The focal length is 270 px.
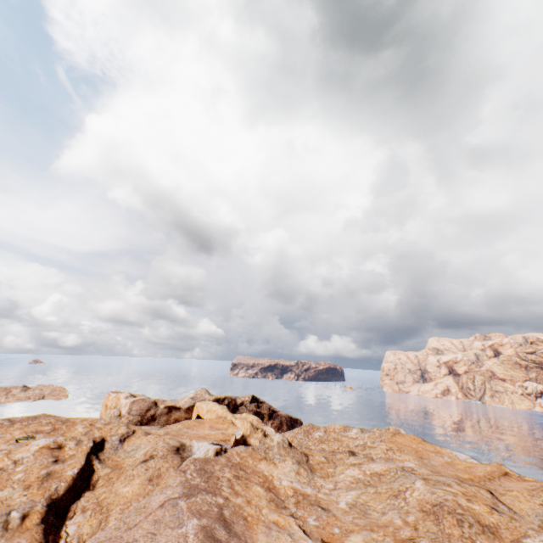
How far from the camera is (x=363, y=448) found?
35.2 m

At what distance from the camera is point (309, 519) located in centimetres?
2066

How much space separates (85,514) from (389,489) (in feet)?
84.1

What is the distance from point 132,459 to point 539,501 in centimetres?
3917

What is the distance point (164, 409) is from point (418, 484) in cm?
5304

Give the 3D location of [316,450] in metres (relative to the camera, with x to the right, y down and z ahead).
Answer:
(6.14, 24.29, 36.75)

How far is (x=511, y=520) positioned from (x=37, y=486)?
1439 inches

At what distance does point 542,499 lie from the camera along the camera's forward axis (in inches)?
883

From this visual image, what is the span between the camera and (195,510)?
18266 mm

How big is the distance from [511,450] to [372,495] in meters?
81.7

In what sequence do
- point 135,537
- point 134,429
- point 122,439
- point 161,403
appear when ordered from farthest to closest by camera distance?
point 161,403 → point 134,429 → point 122,439 → point 135,537

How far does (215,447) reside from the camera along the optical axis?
2961cm

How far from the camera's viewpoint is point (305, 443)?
41156 millimetres

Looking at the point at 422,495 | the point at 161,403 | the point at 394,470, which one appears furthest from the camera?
the point at 161,403

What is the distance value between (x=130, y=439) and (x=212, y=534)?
1013 inches

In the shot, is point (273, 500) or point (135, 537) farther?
point (273, 500)

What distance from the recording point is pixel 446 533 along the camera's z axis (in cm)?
1817

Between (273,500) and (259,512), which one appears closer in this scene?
(259,512)

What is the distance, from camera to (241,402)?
7425cm

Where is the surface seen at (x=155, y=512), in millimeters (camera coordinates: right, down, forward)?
(-8131, 16948, 19062)

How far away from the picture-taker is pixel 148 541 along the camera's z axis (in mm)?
16844

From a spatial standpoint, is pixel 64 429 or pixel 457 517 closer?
pixel 457 517

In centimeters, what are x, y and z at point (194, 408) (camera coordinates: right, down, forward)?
(-1806, 3222, 6384)
